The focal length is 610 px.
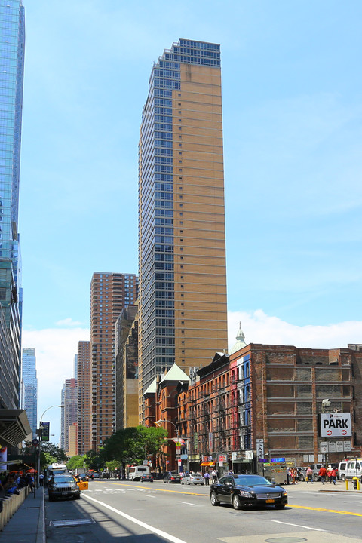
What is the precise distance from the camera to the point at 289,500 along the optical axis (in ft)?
98.5

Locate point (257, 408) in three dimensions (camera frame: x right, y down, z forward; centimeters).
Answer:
(937, 1675, 7494)

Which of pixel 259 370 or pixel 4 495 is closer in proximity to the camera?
pixel 4 495

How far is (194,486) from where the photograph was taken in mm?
64000

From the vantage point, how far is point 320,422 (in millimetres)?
72562

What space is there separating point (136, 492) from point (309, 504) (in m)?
22.7

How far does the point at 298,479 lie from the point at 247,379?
15.7 m

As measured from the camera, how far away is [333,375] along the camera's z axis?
257ft

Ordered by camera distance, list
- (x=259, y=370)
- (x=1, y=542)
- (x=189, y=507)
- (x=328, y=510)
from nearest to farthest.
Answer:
(x=1, y=542) → (x=328, y=510) → (x=189, y=507) → (x=259, y=370)

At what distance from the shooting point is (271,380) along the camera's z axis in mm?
75875

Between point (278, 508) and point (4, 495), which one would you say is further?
point (4, 495)

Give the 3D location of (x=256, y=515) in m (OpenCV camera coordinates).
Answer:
(2.63, 8.48, 21.28)

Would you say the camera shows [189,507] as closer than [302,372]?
Yes

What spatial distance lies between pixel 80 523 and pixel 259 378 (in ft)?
179

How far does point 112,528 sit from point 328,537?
319 inches

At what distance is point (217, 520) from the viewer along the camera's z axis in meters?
20.2

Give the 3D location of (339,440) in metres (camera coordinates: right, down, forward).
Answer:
(19.54, 20.84, 75.38)

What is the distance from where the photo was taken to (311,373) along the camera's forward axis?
7744cm

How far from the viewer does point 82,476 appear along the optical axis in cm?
6481

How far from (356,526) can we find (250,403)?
59558 mm

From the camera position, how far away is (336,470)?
54.0 metres

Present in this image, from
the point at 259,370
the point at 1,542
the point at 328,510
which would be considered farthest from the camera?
the point at 259,370

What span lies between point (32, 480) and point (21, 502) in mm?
31330
